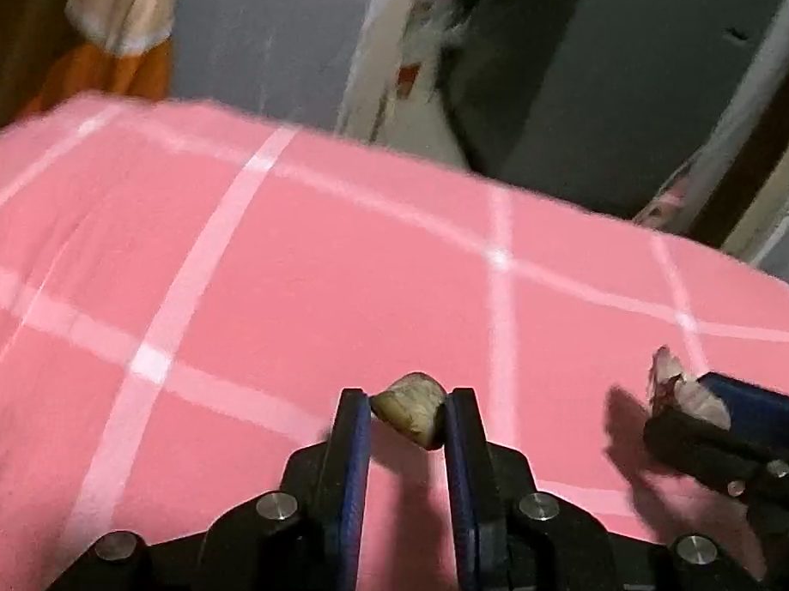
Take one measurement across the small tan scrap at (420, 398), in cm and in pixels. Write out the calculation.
Real size ≈ 1.6 cm
Opposite edges: (399, 433), (433, 379)
Size in pixels = √((433 - 399)² + (433 - 379)²) = 64 px
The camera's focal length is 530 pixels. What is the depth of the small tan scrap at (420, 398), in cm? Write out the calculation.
Distance = focal length · real size / size in pixels = 530 · 1.6 / 64 = 13.2 cm
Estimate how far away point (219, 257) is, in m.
0.158
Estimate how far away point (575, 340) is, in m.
0.201
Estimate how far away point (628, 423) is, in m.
0.178
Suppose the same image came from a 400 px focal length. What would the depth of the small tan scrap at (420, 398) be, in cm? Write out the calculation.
Distance = focal length · real size / size in pixels = 400 · 1.6 / 64 = 10.0 cm
